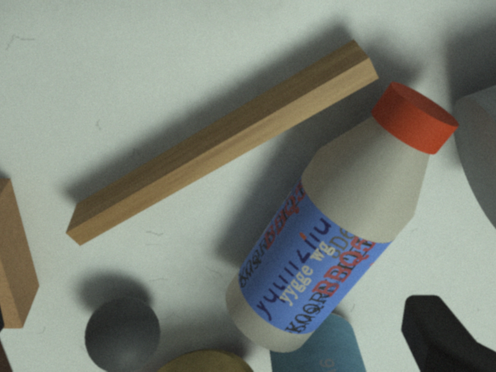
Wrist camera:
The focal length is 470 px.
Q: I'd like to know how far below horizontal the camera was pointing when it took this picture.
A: 55°
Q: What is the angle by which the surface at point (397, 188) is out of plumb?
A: 67°
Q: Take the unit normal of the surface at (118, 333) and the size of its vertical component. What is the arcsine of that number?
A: 38°
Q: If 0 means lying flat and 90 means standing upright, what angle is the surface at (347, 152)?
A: 75°
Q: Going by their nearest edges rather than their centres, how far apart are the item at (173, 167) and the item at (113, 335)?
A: 4.7 centimetres
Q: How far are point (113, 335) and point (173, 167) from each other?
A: 9.8 centimetres
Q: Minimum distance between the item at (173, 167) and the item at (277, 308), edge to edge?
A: 0.6 centimetres
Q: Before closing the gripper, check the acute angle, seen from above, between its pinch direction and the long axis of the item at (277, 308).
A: 63°
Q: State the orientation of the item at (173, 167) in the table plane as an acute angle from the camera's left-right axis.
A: 31°
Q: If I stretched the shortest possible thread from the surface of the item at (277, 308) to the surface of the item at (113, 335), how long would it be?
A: 4.3 centimetres
